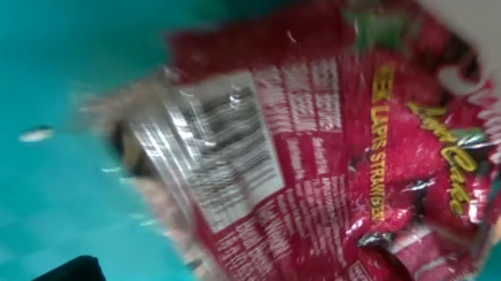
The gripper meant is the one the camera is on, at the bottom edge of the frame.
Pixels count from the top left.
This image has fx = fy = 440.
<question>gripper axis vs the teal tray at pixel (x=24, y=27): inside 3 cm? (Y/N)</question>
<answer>N.</answer>
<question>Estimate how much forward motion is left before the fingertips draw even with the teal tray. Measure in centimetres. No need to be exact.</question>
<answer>Counting only the direction the gripper points, the teal tray is ahead of the jaw tips by 2 cm.</answer>
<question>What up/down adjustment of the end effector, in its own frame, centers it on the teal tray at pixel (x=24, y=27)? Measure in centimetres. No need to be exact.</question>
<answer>The up/down offset of the teal tray at pixel (x=24, y=27) from the tool axis, in the tool frame, is 5 cm up.</answer>
